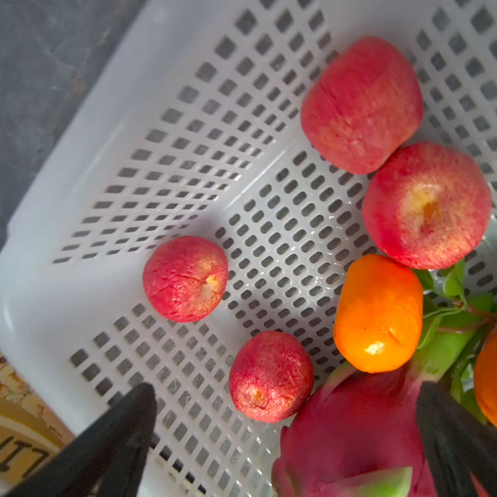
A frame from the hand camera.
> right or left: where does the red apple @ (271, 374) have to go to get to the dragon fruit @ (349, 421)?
right
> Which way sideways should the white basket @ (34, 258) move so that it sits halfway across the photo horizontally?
right
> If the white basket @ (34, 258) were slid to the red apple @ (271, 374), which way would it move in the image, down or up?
down
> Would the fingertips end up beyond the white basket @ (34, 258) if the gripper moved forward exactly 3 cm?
no
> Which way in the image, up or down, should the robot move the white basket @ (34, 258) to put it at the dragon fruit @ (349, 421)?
down
